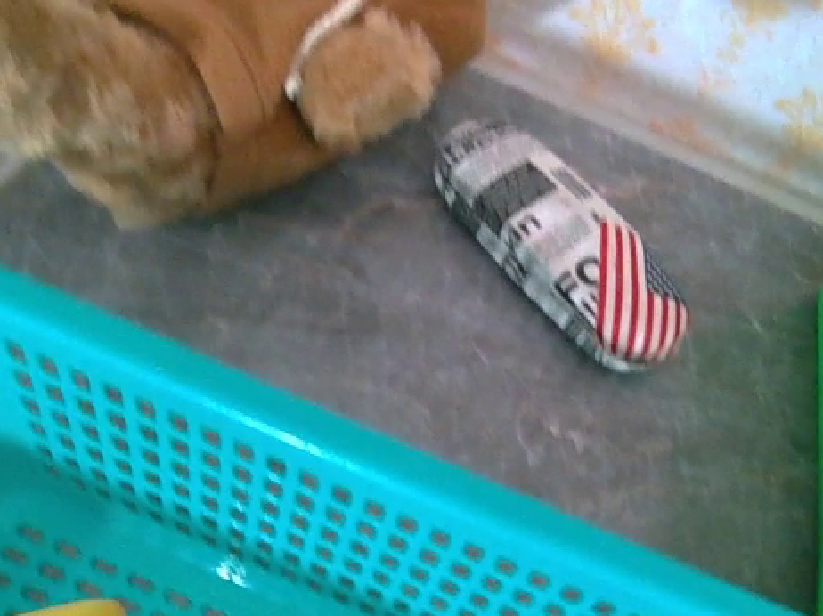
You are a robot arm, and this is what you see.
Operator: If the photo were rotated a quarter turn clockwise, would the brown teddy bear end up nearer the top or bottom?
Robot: Top
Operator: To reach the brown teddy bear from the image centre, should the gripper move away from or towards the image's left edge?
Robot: Towards
